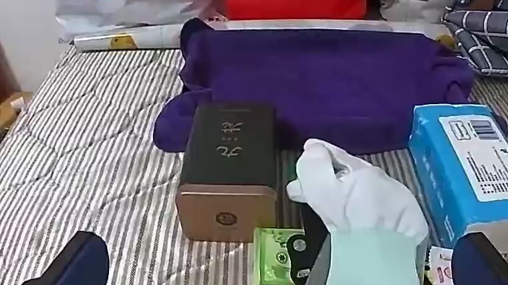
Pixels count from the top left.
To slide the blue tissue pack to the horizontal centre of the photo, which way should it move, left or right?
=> left
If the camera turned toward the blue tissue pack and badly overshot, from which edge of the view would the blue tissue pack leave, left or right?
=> left
